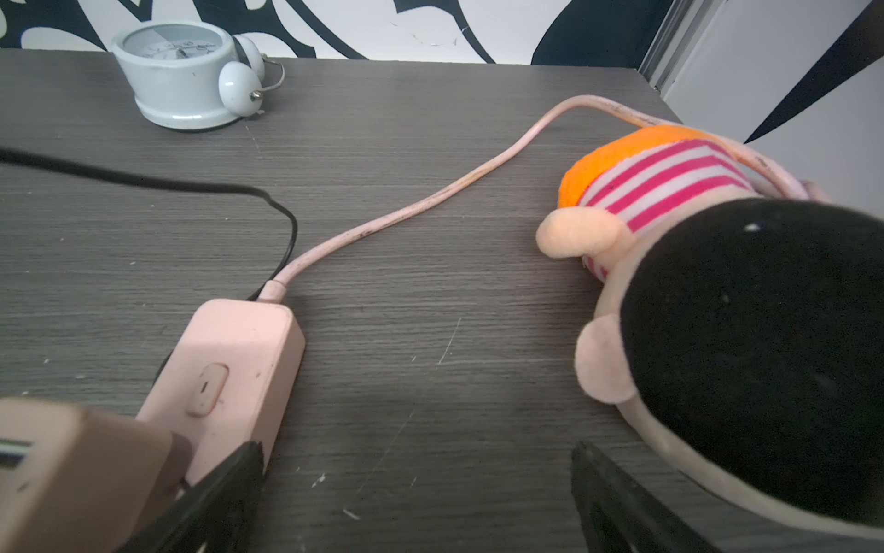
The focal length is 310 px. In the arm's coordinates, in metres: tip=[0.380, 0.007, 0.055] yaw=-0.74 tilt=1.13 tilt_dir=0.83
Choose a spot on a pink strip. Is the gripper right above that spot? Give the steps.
Pink strip: pixel (229, 364)
Going straight down, the gripper lands at: (428, 477)
Error right in the image: about -0.081 m
Error up in the image: about 0.032 m
Image right, in the arm's axes = (cos(yaw), sin(yaw)) = (cos(-0.74), sin(-0.74)) = (0.738, -0.674)
Image up, in the arm's axes = (-sin(yaw), cos(yaw)) = (0.674, 0.738)
Move = error right * image right + error up * image up = -0.081 * (0.738, -0.674) + 0.032 * (0.674, 0.738) = (-0.038, 0.078) m
Target = tip + move = (0.380, 0.007) + (-0.038, 0.078) = (0.342, 0.085) m
Distance to move = sqrt((-0.038)^2 + 0.078^2) = 0.087 m
Lined up (within 0.02 m)? 0.087 >= 0.02, so no
